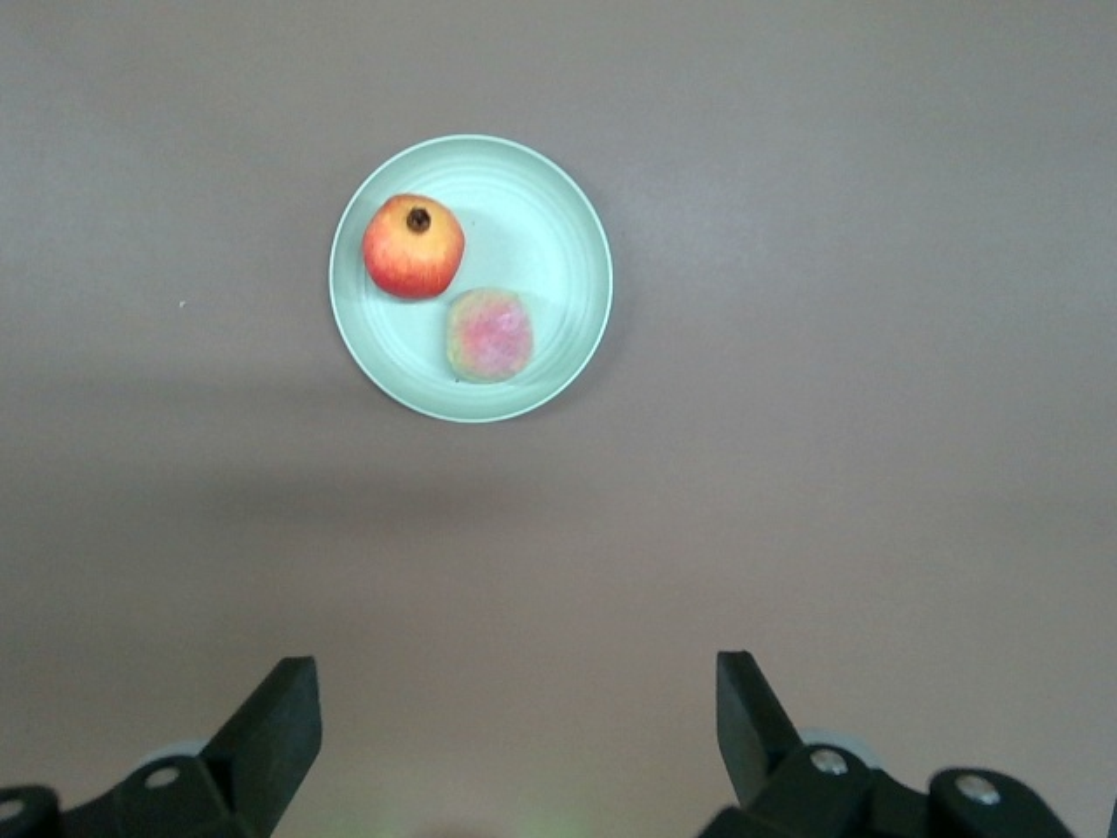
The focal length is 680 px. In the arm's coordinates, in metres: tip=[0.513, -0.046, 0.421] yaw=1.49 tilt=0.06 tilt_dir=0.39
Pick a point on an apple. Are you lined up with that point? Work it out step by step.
Apple: pixel (412, 245)
Spot straight below the gripper: (530, 411)
Error right in the image ≈ -0.080 m
Error up in the image ≈ 0.128 m
Image right, in the arm's axes = (cos(yaw), sin(yaw)) = (cos(1.49), sin(1.49)) = (0.081, 0.997)
Image up, in the arm's axes = (-sin(yaw), cos(yaw)) = (-0.997, 0.081)
Move = error right × image right + error up × image up = -0.080 × (0.081, 0.997) + 0.128 × (-0.997, 0.081) = (-0.134, -0.069) m
Target = tip + move = (0.513, -0.046) + (-0.134, -0.069) = (0.379, -0.115) m
Length of the move = √((-0.134)² + (-0.069)²) = 0.151 m
Lined up (within 0.02 m)? 0.151 ≥ 0.02, so no
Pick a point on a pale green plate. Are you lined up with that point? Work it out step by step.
Pale green plate: pixel (536, 243)
Spot straight below the gripper: (530, 411)
Error right in the image ≈ 0.006 m
Error up in the image ≈ 0.135 m
Image right, in the arm's axes = (cos(yaw), sin(yaw)) = (cos(1.49), sin(1.49)) = (0.081, 0.997)
Image up, in the arm's axes = (-sin(yaw), cos(yaw)) = (-0.997, 0.081)
Move = error right × image right + error up × image up = 0.006 × (0.081, 0.997) + 0.135 × (-0.997, 0.081) = (-0.134, 0.017) m
Target = tip + move = (0.513, -0.046) + (-0.134, 0.017) = (0.379, -0.029) m
Length of the move = √((-0.134)² + 0.017²) = 0.135 m
Lined up (within 0.02 m)? 0.135 ≥ 0.02, so no
